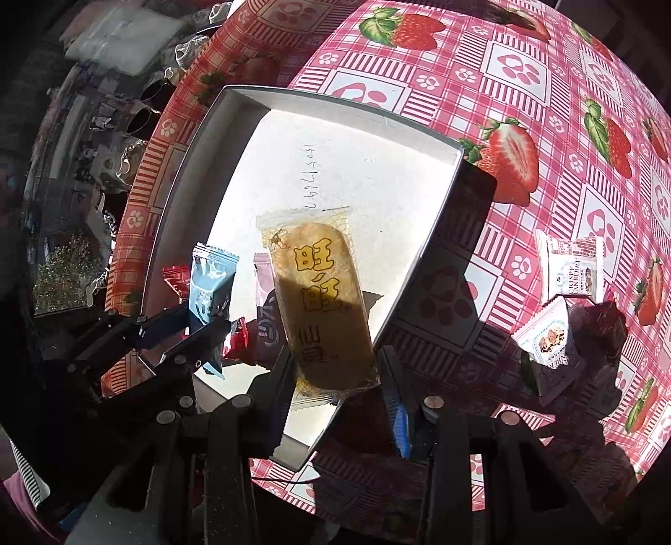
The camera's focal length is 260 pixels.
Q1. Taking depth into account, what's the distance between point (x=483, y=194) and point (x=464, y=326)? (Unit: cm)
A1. Approximately 10.3 centimetres.

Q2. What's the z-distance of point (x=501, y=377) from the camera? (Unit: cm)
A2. Approximately 17.4 centimetres.

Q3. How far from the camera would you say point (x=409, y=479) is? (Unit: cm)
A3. Approximately 20.1 centimetres.

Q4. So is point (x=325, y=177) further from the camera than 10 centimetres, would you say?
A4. Yes.

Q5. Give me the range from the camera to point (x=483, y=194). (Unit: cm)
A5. Approximately 16.7 centimetres.

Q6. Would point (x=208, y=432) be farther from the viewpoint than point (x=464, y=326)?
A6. No.

